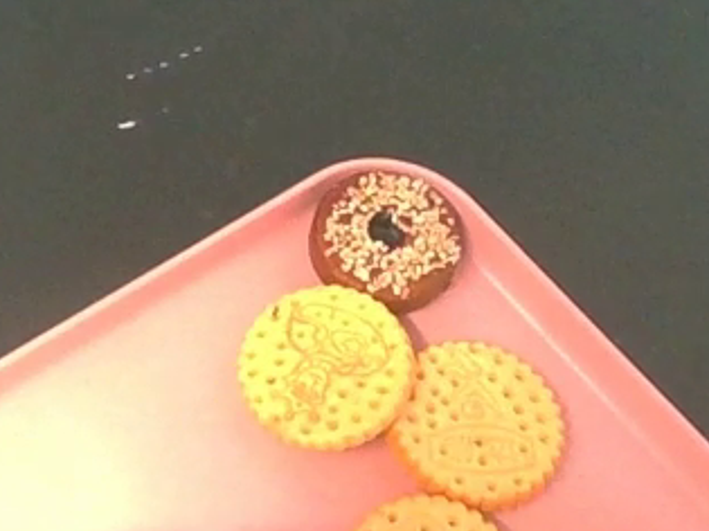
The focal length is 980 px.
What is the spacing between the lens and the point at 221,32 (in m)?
0.344

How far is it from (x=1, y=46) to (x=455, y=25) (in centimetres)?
16.4

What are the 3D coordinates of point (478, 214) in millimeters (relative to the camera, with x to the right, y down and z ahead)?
(36, -16, 309)

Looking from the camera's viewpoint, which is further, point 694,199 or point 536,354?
point 694,199

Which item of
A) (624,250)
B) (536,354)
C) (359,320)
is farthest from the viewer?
(624,250)

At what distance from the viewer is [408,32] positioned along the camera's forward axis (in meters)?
0.359

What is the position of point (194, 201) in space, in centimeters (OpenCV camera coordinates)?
(-5.1, -2.0, 30.8)

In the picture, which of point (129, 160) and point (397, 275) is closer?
point (397, 275)

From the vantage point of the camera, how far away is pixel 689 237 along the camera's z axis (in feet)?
1.105

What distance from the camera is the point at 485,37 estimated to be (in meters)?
0.365

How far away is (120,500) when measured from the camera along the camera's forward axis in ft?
0.836

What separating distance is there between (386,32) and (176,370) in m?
0.153

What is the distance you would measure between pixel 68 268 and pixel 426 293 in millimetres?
107

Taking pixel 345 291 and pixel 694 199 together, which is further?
pixel 694 199

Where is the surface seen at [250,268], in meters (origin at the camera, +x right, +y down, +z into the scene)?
(-0.032, 0.001, 0.296)

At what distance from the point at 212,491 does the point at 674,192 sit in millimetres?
184

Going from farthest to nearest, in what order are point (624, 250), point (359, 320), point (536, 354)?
1. point (624, 250)
2. point (536, 354)
3. point (359, 320)

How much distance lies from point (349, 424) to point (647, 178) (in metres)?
0.145

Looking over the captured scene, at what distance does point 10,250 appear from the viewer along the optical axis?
28.6 centimetres

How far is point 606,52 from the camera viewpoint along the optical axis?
37.0 cm

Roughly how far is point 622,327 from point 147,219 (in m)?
0.147

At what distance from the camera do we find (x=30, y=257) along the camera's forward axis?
0.941ft

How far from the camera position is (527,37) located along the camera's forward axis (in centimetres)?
36.8
